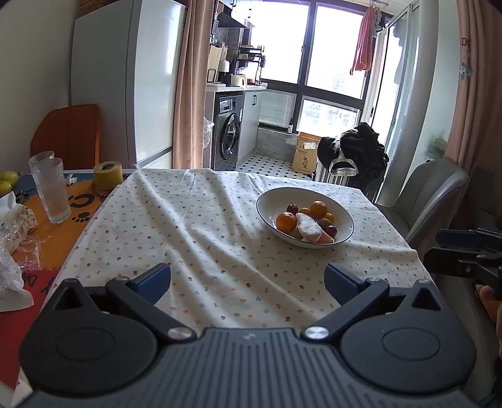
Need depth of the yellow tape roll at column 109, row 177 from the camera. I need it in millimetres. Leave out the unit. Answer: 504
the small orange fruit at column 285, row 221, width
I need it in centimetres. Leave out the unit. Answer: 3.9
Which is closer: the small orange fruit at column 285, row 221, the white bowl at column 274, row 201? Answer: small orange fruit
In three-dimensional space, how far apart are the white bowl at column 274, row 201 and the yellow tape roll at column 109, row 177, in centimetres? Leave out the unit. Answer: 41.0
